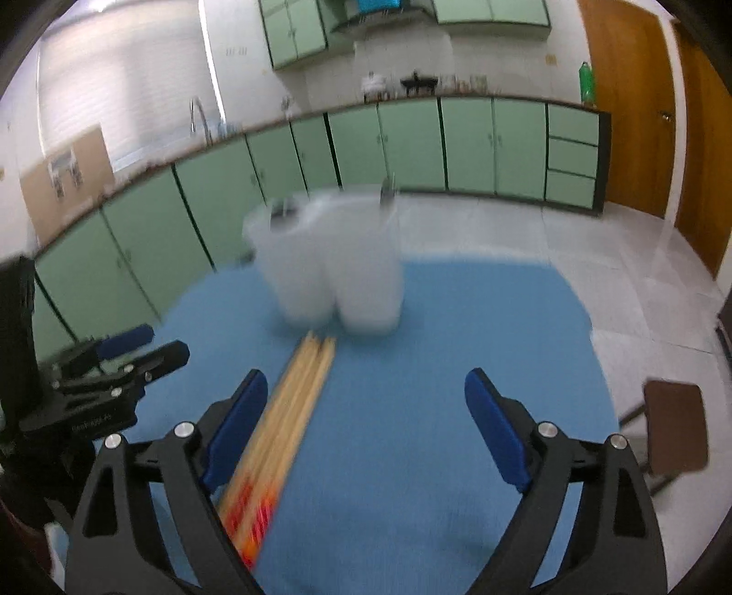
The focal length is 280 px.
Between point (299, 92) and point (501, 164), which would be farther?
point (299, 92)

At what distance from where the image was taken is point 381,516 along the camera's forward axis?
0.146 metres

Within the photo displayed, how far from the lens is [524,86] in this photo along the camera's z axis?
4.764ft

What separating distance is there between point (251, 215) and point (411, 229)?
0.962m

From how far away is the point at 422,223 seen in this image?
163.7 centimetres

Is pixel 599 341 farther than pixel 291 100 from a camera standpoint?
No

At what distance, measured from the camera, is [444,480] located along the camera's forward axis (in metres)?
0.160

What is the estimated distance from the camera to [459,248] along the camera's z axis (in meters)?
1.346

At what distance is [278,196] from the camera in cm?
169.0

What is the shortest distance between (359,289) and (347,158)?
216.9 centimetres

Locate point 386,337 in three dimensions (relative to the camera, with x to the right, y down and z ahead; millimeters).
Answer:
(20, 38, 277)

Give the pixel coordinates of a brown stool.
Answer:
[672,426]

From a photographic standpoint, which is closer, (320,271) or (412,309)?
(320,271)

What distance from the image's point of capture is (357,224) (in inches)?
8.38

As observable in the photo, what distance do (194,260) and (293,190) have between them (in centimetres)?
86.3

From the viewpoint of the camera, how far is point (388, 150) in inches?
75.24

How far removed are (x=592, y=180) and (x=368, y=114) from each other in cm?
166.9

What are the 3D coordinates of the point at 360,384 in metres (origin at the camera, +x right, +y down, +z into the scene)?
(-0.006, 0.074, 0.238)
